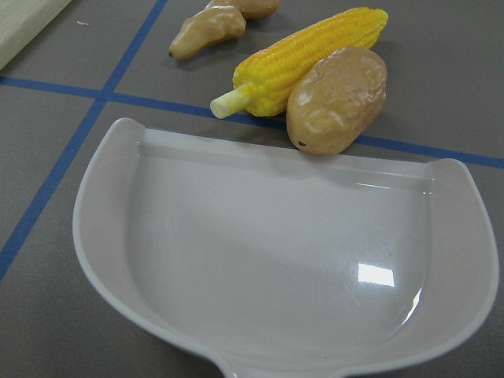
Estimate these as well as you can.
- Would a 3 centimeters slot accommodate the brown potato at (339, 98) widthwise?
- no
- Next: overall length of the brown potato at (339, 98). (in centimetres)
- around 8.7 centimeters
- Compute the depth of the yellow corn cob at (264, 78) in camera coordinates. (in centimetres)
- The camera is 25.6 centimeters from the yellow corn cob at (264, 78).
- Distance from the tan ginger root at (221, 23) to the yellow corn cob at (264, 78) (centimetres)?
- I get 10.6 centimeters.
